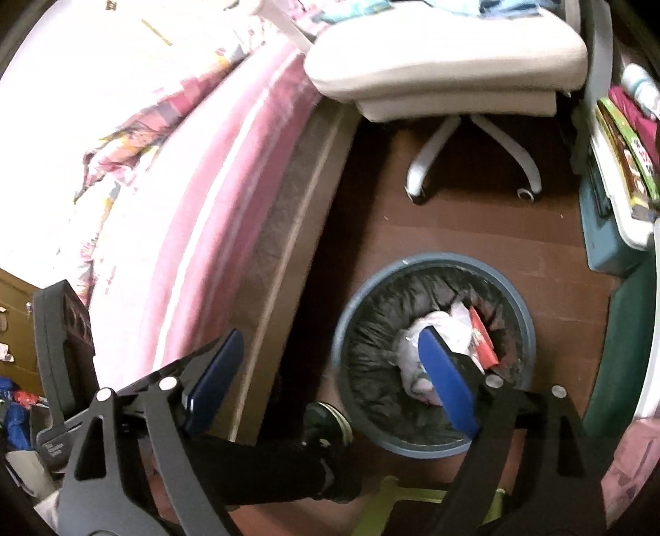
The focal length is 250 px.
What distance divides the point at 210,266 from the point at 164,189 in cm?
21.3

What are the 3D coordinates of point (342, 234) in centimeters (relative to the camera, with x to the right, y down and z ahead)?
(3.6, -9.6, 79.4)

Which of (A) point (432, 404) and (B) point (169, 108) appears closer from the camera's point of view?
(A) point (432, 404)

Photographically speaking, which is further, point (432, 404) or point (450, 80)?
point (432, 404)

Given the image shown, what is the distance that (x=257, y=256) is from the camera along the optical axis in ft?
1.57

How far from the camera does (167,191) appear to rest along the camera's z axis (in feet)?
1.33

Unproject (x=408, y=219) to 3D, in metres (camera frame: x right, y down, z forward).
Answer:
(0.223, -0.129, 0.696)

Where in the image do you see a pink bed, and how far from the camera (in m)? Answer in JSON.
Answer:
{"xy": [173, 198], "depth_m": 0.388}

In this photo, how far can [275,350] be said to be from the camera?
1.723 feet

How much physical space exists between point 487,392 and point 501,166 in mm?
775

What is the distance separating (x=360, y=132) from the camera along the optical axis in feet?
3.00

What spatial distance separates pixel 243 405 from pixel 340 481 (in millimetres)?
381

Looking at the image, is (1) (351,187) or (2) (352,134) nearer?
(2) (352,134)

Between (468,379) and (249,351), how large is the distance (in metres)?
0.48

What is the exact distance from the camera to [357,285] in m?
0.71

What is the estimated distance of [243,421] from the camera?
1.499 feet

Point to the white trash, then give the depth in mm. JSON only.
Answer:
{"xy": [446, 325], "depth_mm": 462}

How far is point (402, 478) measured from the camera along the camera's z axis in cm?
45.8

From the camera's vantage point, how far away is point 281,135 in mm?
471
